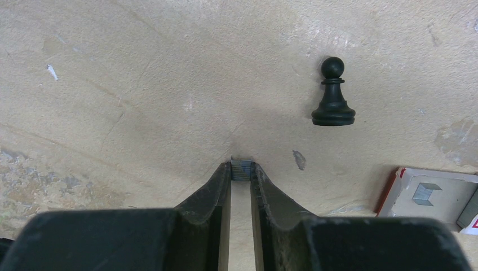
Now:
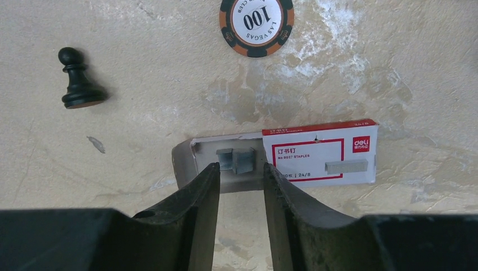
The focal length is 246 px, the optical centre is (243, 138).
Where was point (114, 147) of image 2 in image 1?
[317, 165]
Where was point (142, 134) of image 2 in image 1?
[355, 158]
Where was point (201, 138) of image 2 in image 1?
[414, 172]
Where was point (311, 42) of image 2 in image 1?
out of view
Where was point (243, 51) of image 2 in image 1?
out of view
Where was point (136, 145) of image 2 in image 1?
[341, 168]
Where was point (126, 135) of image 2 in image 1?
[337, 156]
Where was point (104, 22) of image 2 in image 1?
[380, 38]
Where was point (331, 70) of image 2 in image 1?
out of view
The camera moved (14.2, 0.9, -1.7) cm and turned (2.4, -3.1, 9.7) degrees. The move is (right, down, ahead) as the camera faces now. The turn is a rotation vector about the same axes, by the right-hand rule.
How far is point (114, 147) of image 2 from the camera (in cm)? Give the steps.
Same point in image 1: (317, 165)
Lens distortion: small
Without the rotation = (317, 165) rotated by (-2.4, 3.1, -9.7) degrees = (337, 162)
Parallax in x = 337 − 114 = 223 px
Pixels from centre = 337 − 243 = 94 px
Depth = (focal length × move right − pixels from centre × move ahead) ÷ parallax = (246 × 14.2 − 94 × (-1.7)) ÷ 223 = (3493.2 − (-159.8)) ÷ 223 = 3653 ÷ 223 = 16.4 cm
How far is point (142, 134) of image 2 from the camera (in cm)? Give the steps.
Same point in image 1: (355, 158)
Lens distortion: small
Without the rotation = (355, 158) rotated by (-2.4, 3.1, -9.7) degrees = (374, 148)
Parallax in x = 374 − 142 = 232 px
Pixels from centre = 374 − 243 = 131 px
Depth = (focal length × move right − pixels from centre × move ahead) ÷ parallax = (246 × 14.2 − 131 × (-1.7)) ÷ 232 = (3493.2 − (-222.7)) ÷ 232 = 3715.9 ÷ 232 = 16.0 cm
